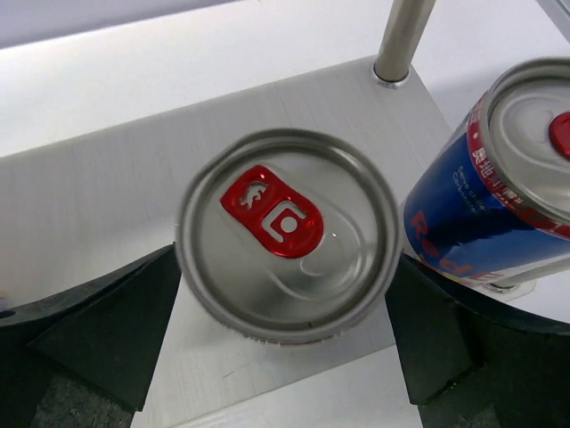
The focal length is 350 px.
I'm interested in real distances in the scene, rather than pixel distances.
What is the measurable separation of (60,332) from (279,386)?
0.139m

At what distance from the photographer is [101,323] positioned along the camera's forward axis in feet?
0.298

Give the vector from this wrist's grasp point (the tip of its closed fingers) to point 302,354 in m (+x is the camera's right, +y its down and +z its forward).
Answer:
(0.011, 0.060, 0.044)

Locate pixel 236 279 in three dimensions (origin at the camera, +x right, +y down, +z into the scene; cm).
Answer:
(-1.7, 2.0, 10.6)

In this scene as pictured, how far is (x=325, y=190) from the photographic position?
0.116 metres

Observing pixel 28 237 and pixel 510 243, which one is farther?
pixel 28 237

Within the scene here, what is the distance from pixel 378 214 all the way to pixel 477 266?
4.1cm

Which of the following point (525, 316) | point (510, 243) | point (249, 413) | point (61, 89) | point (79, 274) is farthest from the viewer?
point (61, 89)

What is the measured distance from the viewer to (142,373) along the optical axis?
115mm

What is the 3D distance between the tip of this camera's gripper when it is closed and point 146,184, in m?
0.127

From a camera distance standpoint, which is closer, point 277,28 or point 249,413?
point 249,413

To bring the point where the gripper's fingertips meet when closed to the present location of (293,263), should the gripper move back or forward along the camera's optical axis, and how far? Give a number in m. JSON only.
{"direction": "back", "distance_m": 0.041}

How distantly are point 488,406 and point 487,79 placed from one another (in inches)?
14.22

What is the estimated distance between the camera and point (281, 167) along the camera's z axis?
11.7 cm

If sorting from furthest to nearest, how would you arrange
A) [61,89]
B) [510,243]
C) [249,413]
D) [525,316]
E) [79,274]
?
[61,89] → [249,413] → [79,274] → [510,243] → [525,316]

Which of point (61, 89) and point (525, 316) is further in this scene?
point (61, 89)

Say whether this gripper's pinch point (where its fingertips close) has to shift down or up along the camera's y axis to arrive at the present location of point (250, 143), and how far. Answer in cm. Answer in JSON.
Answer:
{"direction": "up", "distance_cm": 4.1}

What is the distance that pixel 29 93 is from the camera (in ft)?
1.105

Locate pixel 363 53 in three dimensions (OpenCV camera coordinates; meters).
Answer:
(0.073, -0.162, 0.356)

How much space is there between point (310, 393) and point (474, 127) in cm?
21.5

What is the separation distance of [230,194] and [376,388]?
0.660ft

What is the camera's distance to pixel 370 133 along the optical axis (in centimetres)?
24.6

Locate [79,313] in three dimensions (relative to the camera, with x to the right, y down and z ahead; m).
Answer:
(-0.050, 0.024, 0.082)

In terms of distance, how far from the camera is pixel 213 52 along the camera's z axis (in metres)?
0.357

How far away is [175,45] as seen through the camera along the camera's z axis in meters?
0.360

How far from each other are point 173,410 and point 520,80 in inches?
8.21

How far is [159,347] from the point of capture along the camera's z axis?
5.12 inches
